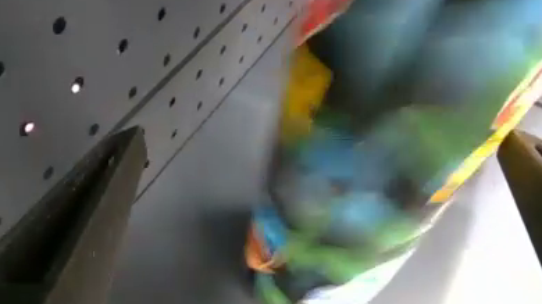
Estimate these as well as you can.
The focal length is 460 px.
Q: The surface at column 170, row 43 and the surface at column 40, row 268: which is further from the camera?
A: surface at column 170, row 43
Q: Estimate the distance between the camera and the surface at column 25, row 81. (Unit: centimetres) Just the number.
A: 14.7
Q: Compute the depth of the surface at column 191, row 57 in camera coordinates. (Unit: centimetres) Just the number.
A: 23.9
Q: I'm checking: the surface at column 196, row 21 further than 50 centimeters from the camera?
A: No.
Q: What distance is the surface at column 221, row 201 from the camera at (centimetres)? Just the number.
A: 24.8
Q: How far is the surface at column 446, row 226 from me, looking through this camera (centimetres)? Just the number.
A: 26.0
